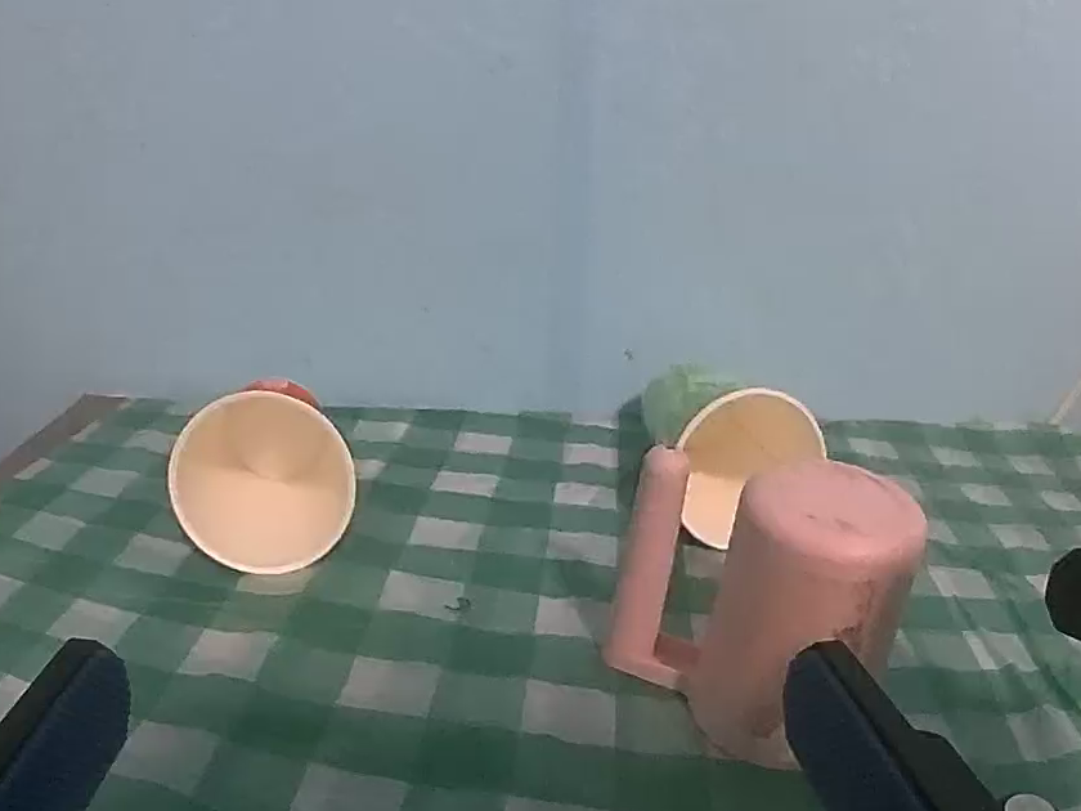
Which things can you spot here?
Pink mug, two cups, checked tablecloth, blue wall, gripper fingers
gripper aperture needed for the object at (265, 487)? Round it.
9 centimetres.
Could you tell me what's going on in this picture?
A pink mug stands upside down and two cups lie on their sides on a green and white checked tablecloth, with dark gripper fingers at the bottom edge.
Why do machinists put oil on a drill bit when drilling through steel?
The oil cools the bit and cuts friction, so it stays sharp longer.
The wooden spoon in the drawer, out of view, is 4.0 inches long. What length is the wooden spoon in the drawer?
4.0 inches
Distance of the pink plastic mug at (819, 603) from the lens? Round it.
22 centimetres.
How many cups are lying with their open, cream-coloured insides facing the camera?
There are two of them.
